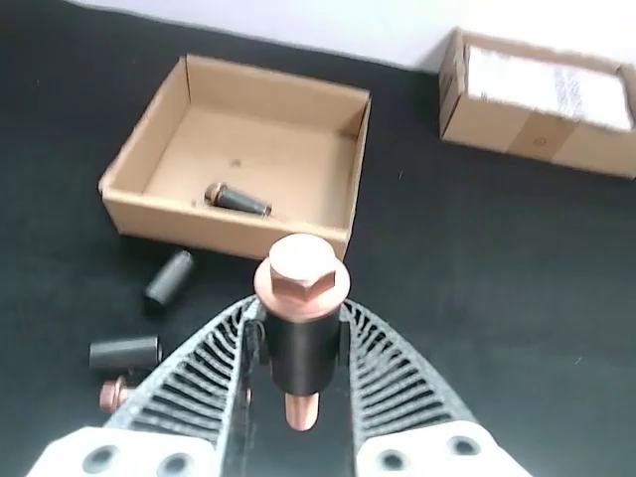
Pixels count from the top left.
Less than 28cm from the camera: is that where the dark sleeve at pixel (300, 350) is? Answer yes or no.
yes
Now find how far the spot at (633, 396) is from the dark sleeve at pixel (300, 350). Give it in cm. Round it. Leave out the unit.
28
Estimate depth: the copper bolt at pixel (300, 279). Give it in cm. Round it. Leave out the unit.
10
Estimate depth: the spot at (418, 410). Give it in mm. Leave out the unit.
89
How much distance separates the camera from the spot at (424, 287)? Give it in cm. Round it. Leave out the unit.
32
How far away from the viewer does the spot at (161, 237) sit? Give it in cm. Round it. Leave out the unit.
30
